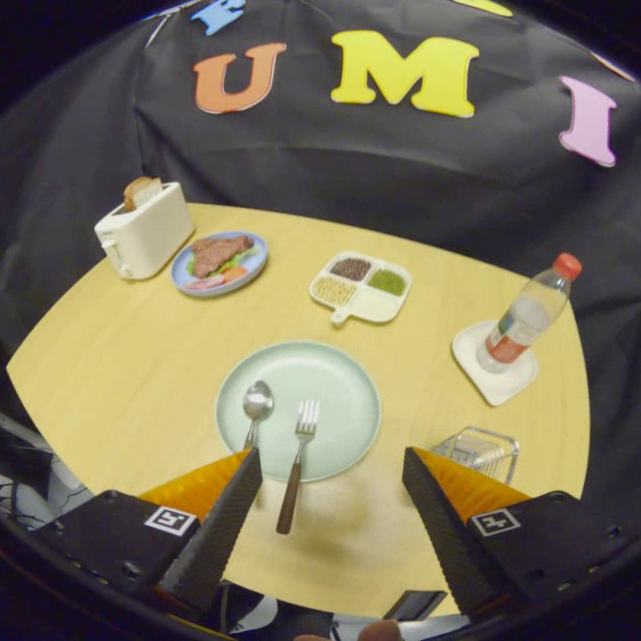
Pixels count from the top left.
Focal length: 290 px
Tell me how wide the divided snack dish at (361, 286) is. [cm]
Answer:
Approximately 16.2 centimetres.
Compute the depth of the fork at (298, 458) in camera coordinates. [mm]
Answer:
Its depth is about 286 millimetres.
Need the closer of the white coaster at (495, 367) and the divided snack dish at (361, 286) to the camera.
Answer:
That's the white coaster.
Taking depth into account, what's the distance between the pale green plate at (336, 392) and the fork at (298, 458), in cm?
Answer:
The distance is about 11.0 centimetres.
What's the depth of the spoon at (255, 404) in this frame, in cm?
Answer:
33.0 centimetres or so.
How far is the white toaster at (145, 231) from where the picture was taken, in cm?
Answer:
Maybe 40.9 centimetres.
